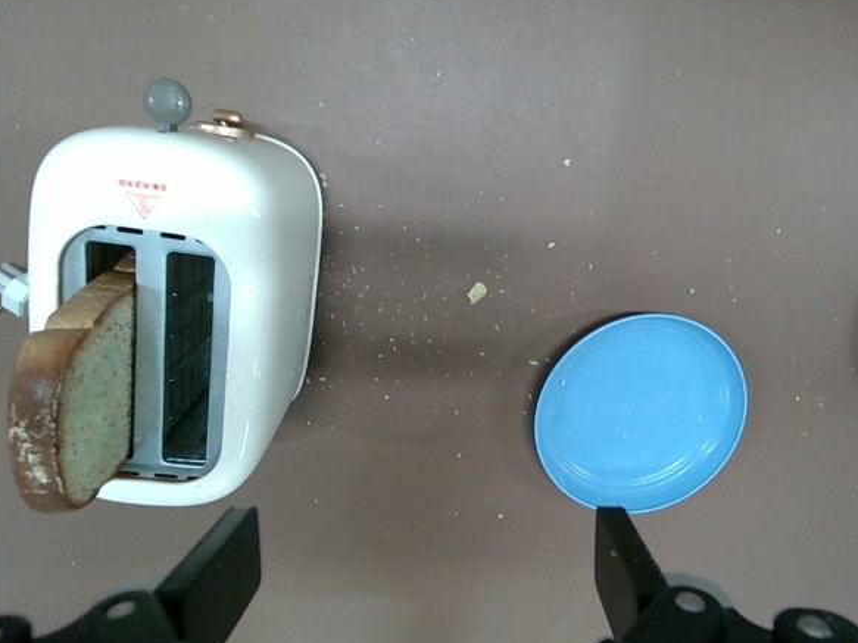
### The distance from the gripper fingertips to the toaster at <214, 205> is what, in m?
Around 0.214m, I'd say.

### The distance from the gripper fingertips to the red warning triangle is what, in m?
Around 0.233m, I'd say.

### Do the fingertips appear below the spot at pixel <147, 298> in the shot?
Yes.

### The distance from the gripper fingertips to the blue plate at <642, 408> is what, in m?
Around 0.407m, I'd say.

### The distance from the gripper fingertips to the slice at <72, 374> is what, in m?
Around 0.193m, I'd say.

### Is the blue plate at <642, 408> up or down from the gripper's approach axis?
Move down.

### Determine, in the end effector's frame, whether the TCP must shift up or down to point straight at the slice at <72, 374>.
Go up.

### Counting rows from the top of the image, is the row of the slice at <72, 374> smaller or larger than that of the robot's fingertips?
The row number is smaller for the slice at <72, 374>.

